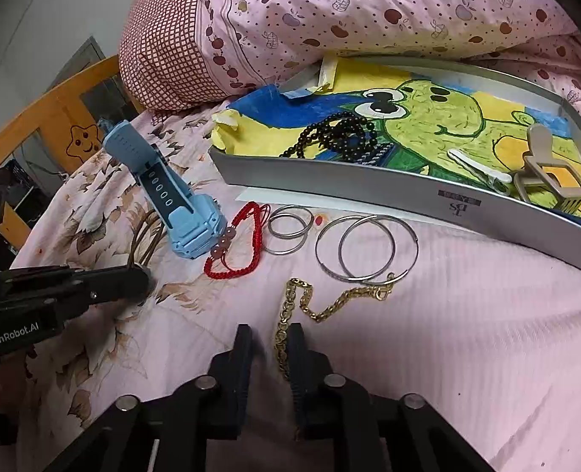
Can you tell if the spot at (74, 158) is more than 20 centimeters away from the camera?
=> yes
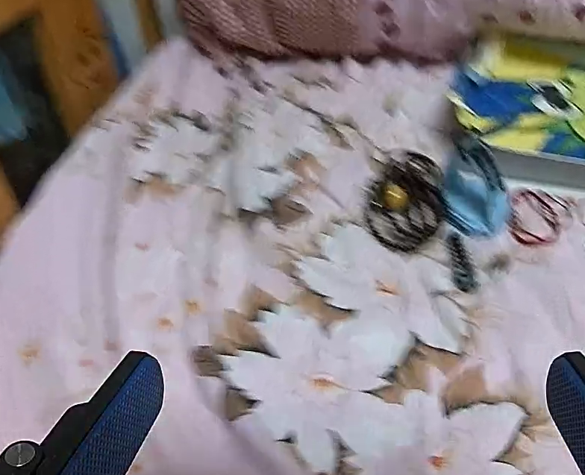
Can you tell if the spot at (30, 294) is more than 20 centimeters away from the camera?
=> yes
